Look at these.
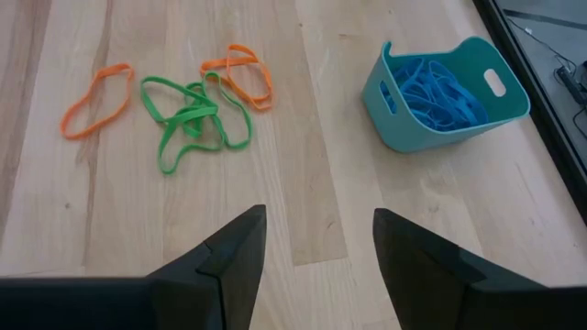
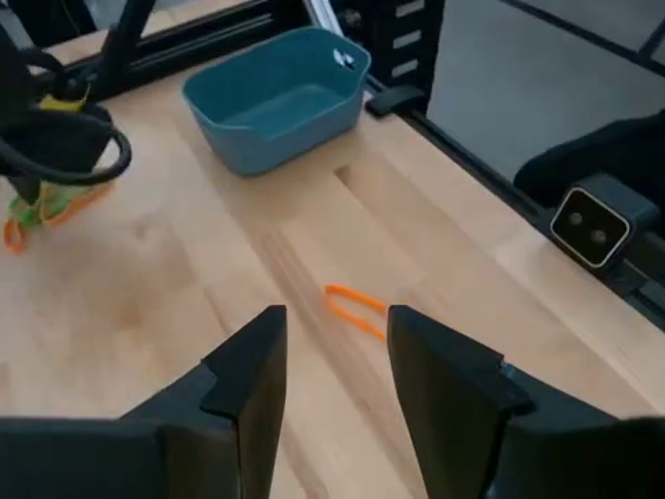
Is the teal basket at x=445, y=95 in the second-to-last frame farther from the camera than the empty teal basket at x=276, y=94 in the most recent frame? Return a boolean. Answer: false
